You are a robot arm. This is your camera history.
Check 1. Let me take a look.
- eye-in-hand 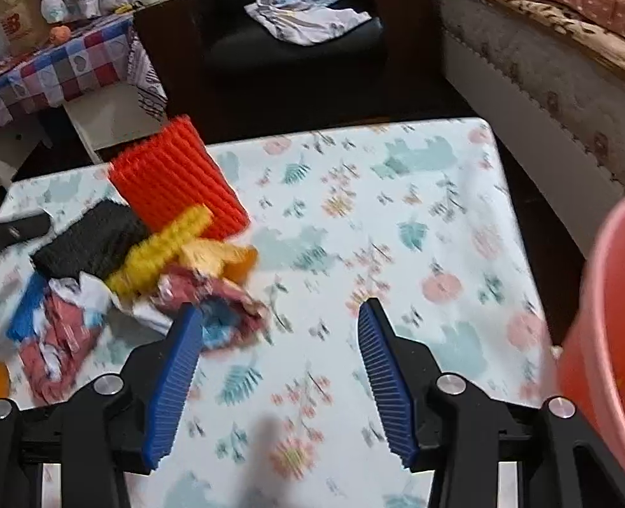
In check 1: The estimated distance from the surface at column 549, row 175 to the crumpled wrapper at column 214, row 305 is 75.2 centimeters.
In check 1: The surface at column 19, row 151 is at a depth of 141.9 centimeters.
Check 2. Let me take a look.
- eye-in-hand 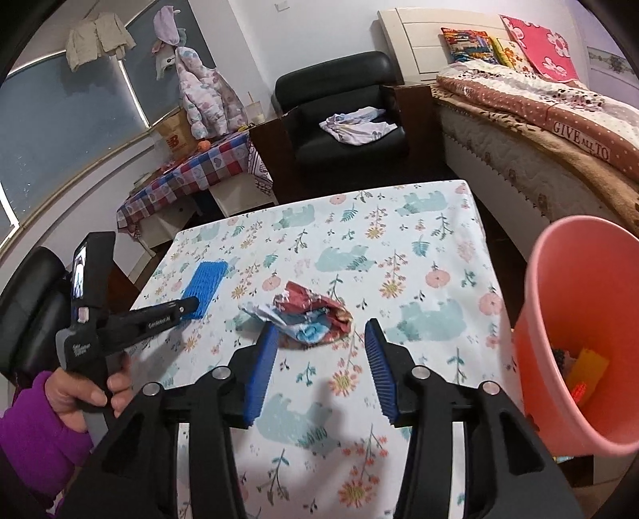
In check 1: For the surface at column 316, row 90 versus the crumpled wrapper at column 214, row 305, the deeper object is the surface at column 316, row 90.
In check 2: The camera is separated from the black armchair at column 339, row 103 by 127.1 centimeters.
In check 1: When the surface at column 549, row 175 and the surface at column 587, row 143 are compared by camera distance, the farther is the surface at column 549, row 175.
